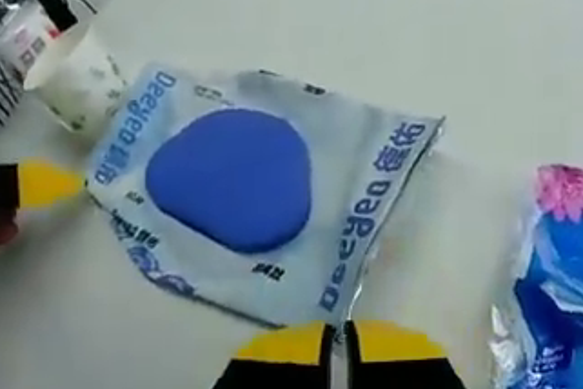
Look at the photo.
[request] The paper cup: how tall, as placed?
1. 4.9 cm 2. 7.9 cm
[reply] 2
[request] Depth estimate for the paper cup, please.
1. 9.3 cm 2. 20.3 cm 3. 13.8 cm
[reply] 2
